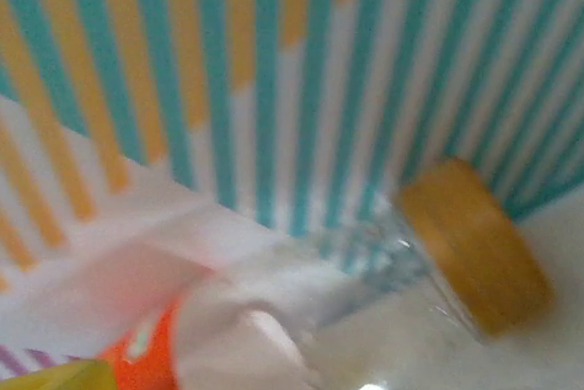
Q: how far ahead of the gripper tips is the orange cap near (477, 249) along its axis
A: Still 2.9 cm.
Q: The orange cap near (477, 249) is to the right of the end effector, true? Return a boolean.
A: True
